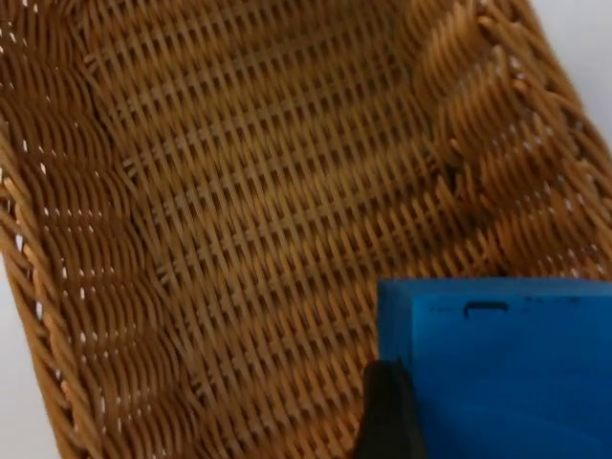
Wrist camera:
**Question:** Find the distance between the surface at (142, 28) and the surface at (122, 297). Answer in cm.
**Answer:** 12.0 cm

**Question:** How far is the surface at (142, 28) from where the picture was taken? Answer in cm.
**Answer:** 25.7 cm

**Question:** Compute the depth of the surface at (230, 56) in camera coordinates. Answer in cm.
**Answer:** 25.6 cm

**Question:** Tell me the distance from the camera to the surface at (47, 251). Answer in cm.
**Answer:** 19.6 cm

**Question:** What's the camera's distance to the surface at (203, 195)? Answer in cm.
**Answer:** 24.7 cm

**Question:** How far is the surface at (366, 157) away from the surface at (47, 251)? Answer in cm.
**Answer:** 13.0 cm

